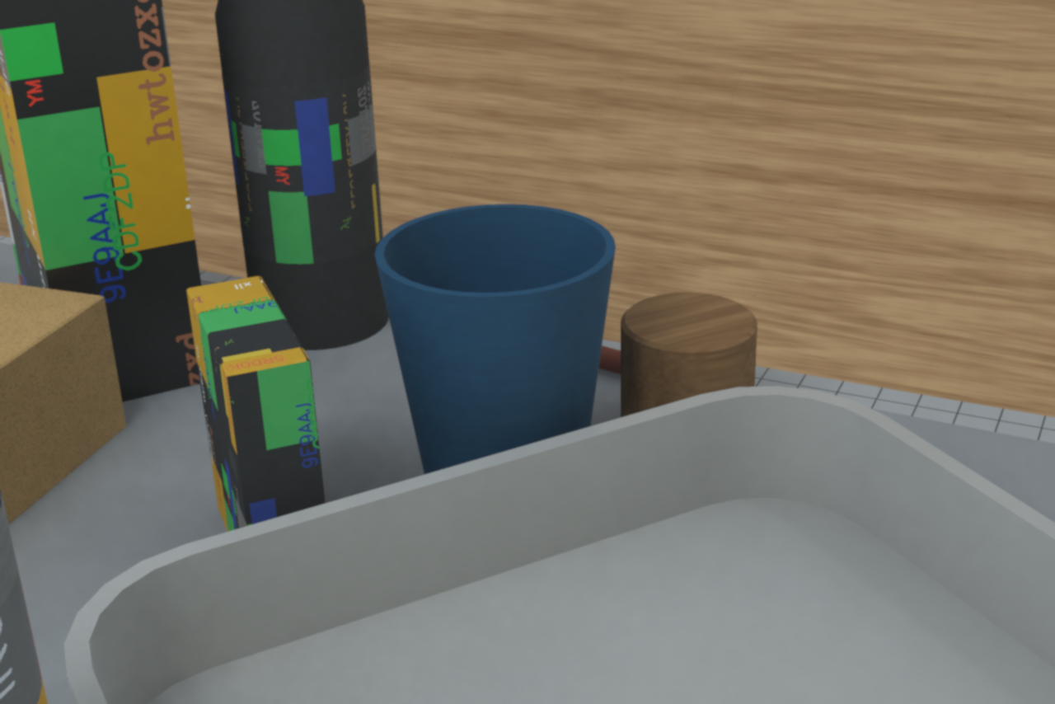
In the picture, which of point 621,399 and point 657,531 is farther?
point 621,399

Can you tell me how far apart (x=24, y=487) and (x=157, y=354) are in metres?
0.090

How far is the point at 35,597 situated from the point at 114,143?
0.173 meters

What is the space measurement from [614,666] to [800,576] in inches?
2.93

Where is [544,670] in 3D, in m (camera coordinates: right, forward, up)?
(0.005, 0.431, -0.093)

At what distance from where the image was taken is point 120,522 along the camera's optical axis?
514mm

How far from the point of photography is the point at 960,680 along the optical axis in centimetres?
42.2

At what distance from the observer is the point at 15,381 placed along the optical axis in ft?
1.664

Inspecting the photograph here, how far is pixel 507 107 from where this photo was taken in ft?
3.319

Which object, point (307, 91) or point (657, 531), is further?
point (307, 91)

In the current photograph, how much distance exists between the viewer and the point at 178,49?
3.637 ft

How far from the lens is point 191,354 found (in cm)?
59.8

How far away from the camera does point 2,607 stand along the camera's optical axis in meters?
0.282

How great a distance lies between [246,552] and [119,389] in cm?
16.5

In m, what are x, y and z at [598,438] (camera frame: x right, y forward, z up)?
(0.023, 0.473, -0.027)

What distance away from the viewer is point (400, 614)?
45.7 centimetres

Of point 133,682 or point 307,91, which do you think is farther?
point 307,91

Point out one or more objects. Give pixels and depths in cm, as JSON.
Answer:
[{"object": "cup", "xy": [496, 342], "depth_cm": 46.5}]
